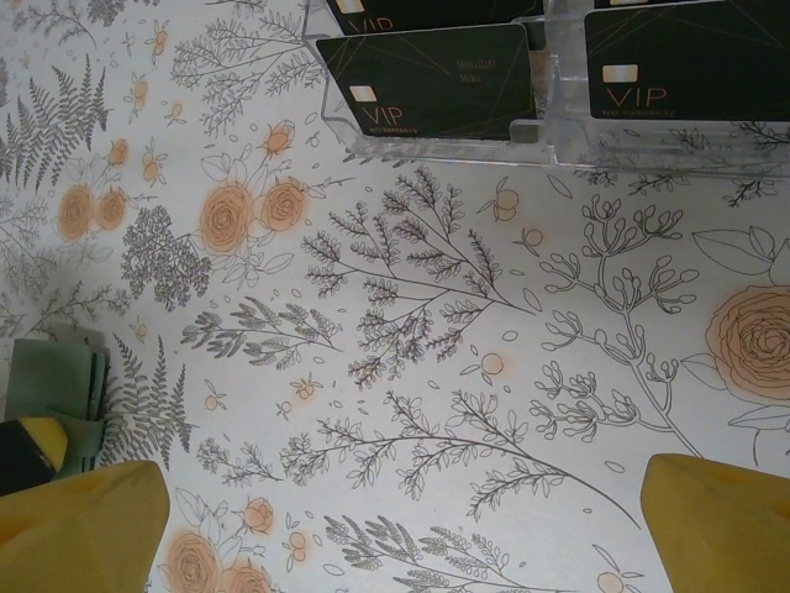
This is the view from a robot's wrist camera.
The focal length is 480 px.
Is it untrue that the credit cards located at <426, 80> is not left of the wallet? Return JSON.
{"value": "no"}
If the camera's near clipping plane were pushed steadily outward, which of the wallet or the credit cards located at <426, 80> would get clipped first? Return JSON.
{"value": "the credit cards"}
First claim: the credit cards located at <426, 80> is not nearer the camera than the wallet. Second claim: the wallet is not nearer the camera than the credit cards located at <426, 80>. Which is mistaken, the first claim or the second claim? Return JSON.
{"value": "the first claim"}
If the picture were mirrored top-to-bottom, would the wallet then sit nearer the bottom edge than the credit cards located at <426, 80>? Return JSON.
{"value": "no"}
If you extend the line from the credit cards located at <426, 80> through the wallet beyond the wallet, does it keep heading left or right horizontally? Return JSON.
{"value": "left"}
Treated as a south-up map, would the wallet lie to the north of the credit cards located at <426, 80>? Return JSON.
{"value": "yes"}
